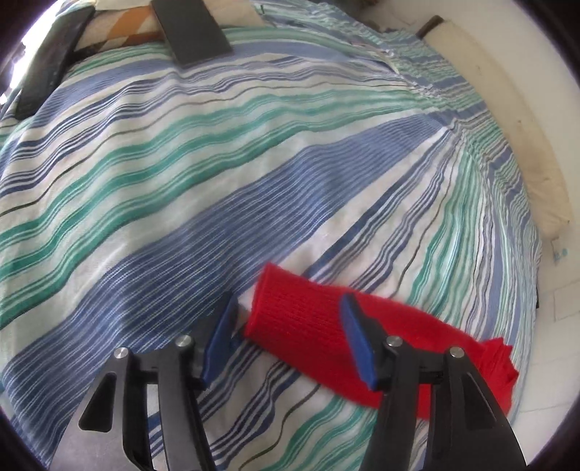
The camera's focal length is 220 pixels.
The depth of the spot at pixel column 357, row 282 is 14 cm.
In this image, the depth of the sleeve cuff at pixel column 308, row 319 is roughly 10 cm.
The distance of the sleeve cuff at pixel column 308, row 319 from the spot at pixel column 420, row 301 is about 11 cm.
